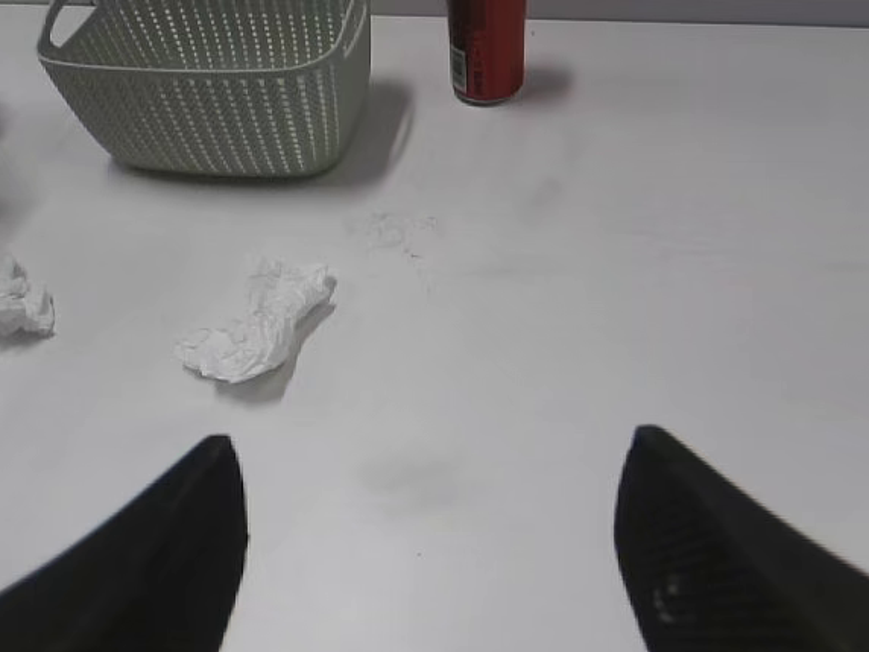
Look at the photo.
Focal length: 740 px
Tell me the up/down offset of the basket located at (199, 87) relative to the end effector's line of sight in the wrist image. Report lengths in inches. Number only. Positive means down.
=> -0.9
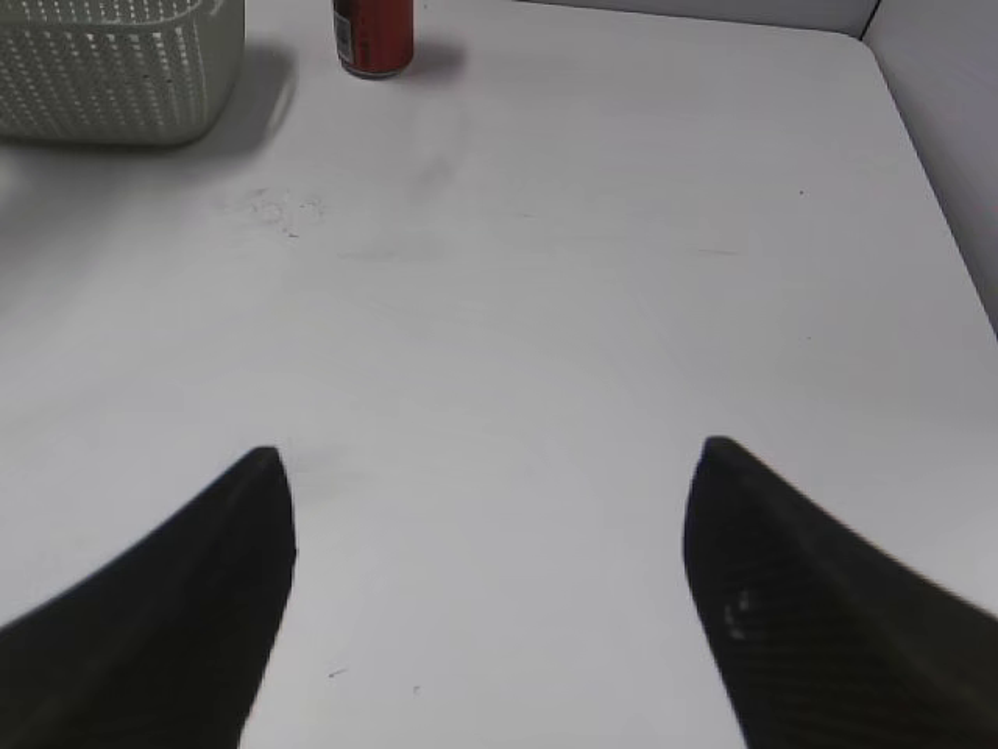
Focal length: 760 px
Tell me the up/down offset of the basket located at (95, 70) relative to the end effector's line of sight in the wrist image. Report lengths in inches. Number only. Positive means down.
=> -1.4
